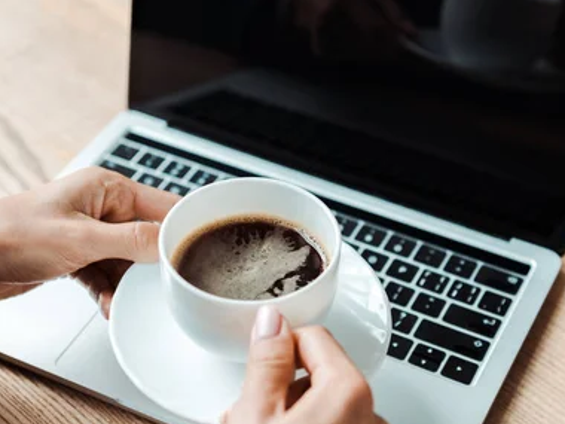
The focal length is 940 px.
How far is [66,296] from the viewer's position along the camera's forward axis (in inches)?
30.7

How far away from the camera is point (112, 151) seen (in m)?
0.90

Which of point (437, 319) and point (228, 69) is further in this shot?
point (228, 69)

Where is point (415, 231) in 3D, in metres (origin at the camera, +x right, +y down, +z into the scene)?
(0.12, 0.02, 0.82)

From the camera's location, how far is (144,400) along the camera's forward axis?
703mm

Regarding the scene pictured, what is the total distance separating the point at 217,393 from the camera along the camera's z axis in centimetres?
64

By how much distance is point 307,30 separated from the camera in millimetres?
841

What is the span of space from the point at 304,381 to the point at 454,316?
0.66ft

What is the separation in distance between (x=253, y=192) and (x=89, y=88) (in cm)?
38

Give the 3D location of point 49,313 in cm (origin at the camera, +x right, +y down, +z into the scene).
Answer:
(-19, 8, 77)

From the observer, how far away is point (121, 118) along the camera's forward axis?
936 millimetres

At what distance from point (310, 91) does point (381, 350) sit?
11.7 inches

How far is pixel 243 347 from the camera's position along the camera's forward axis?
0.62 m

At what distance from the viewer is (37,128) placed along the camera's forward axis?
3.16ft

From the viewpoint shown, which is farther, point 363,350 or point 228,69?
point 228,69

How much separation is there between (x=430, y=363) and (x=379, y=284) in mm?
83

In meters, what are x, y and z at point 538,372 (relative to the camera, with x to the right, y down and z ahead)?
(0.21, 0.13, 0.75)

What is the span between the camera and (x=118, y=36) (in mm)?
1078

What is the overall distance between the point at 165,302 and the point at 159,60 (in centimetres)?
30

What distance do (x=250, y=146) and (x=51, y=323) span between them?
26 centimetres

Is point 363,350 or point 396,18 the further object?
point 396,18
